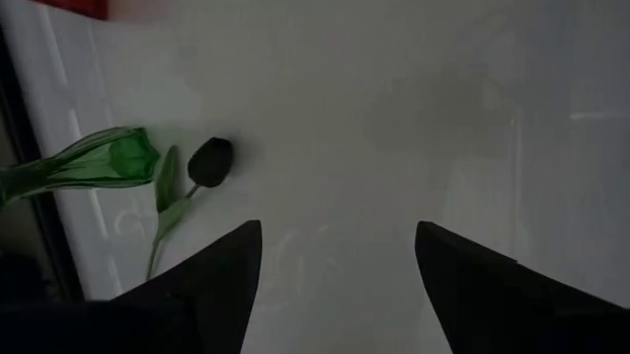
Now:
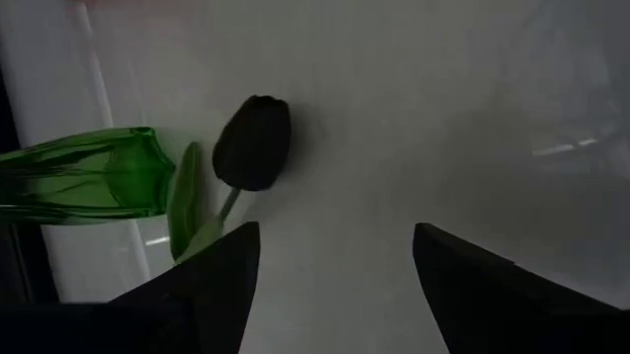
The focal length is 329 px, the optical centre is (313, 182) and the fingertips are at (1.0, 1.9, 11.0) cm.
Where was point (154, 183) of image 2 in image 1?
[145, 165]
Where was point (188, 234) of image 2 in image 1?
[168, 200]
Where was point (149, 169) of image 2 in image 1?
[142, 156]
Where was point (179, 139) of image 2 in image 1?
[162, 133]
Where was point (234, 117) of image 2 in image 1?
[202, 149]
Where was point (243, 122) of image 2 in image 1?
[206, 154]
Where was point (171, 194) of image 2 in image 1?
[157, 175]
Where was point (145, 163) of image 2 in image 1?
[139, 153]
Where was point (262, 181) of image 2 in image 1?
[214, 182]
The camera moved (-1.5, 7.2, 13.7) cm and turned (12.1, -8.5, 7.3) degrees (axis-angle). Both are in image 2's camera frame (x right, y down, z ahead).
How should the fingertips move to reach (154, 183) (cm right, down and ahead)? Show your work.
Same point in image 1: (145, 165)
Lens distortion: small
Corrected for the turn = (145, 165) rotated by (-12.1, 8.5, -7.3) degrees = (204, 251)
Shift in y = 251 - 183 = 68 px
Pixels from centre = 251 - 182 = 69 px
Depth = (focal length · move down - pixels from centre · move ahead) / shift = (329 · 7.2 - 69 · 13.7) / 68 = (2368.8 - 945.3) / 68 = 1423.5 / 68 = 20.9 cm
Right of the camera = (x - centre x) · depth / focal length = (154 - 313) · 20.9 / 329 = -10.1 cm
Down from the camera = (y - centre y) · depth / focal length = (183 - 182) · 20.9 / 329 = 0.1 cm
From the fingertips = (right, down, depth) - fingertips = (-10.1, 0.1, 20.9) - (1.0, 1.9, 11.0) = (-11.1, -1.8, 9.9) cm
Would the fingertips close on that exact spot? no
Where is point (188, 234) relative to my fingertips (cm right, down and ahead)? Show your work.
Same point in image 1: (168, 200)
Lens distortion: small
Corrected for the turn = (168, 200) rotated by (-12.1, 8.5, -7.3) degrees = (226, 284)
Shift in y = 284 - 234 = 50 px
Pixels from centre = 284 - 182 = 102 px
Depth = (focal length · move down - pixels from centre · move ahead) / shift = (329 · 7.2 - 102 · 13.7) / 50 = (2368.8 - 1397.4) / 50 = 971.4 / 50 = 19.4 cm
Right of the camera = (x - centre x) · depth / focal length = (188 - 313) · 19.4 / 329 = -7.4 cm
Down from the camera = (y - centre y) · depth / focal length = (234 - 182) · 19.4 / 329 = 3.1 cm
From the fingertips = (right, down, depth) - fingertips = (-7.4, 3.1, 19.4) - (1.0, 1.9, 11.0) = (-8.4, 1.2, 8.4) cm
Would the fingertips close on that exact spot? no
